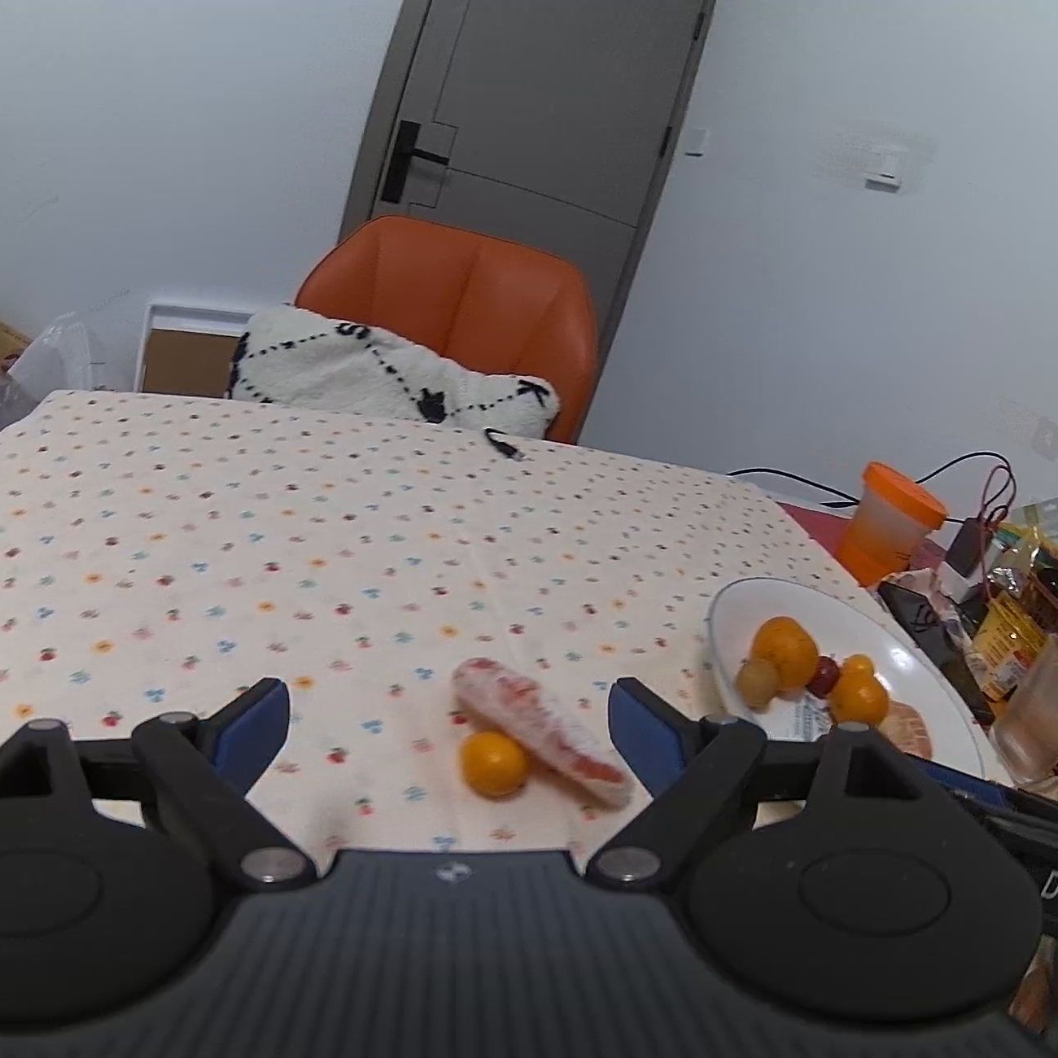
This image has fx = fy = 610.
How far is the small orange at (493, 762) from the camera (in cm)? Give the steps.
True size ≈ 2.4 cm
Edge pixels: (469, 788), (515, 741)
Size in the image = √((515 − 469)² + (788 − 741)²) = 66 px
Distance from the camera = focal length × true size ÷ size in the image = 610 × 2.4 ÷ 66 = 22.2 cm
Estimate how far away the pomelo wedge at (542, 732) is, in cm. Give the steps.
True size ≈ 2.1 cm
Edge pixels: (529, 753), (562, 704)
Size in the image = √((562 − 529)² + (753 − 704)²) = 59 px
Distance from the camera = focal length × true size ÷ size in the image = 610 × 2.1 ÷ 59 = 21.7 cm
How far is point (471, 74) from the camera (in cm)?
125.3
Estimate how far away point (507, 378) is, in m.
0.86
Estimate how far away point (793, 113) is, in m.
1.00
